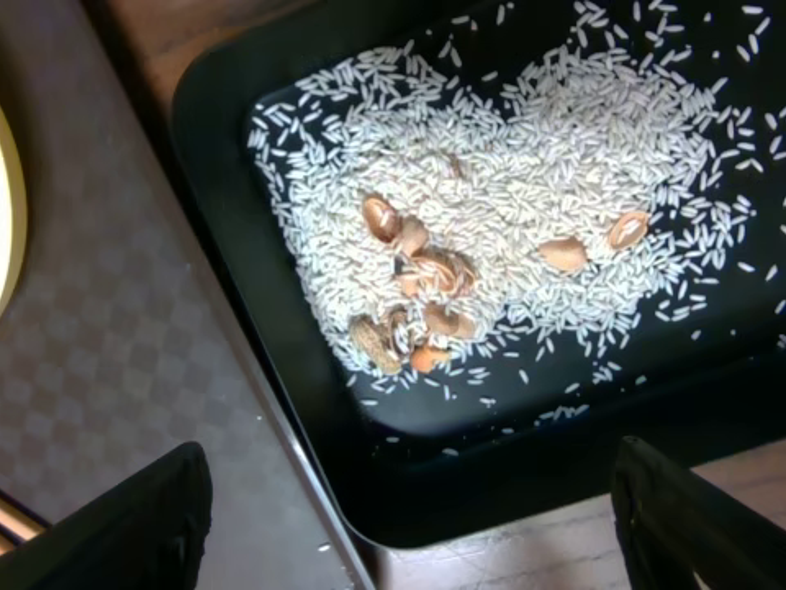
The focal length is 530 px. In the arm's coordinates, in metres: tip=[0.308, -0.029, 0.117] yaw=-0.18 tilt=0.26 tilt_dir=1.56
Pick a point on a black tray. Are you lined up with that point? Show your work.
Black tray: at (736, 394)
Spot straight below the gripper: (415, 326)
Error right in the picture ≈ 0.128 m
Error up in the picture ≈ -0.023 m
Picture right, in the arm's axes = (cos(yaw), sin(yaw)) = (cos(-0.18), sin(-0.18)) = (0.984, -0.179)
Picture up, in the arm's axes = (-sin(yaw), cos(yaw)) = (0.179, 0.984)
Move = error right × picture right + error up × picture up = 0.128 × (0.984, -0.179) + (-0.023) × (0.179, 0.984) = (0.122, -0.046) m
Target = tip + move = (0.308, -0.029) + (0.122, -0.046) = (0.430, -0.075) m
Distance to move = √(0.122² + (-0.046)²) = 0.130 m
Lined up (within 0.02 m)? 0.130 ≥ 0.02, so no
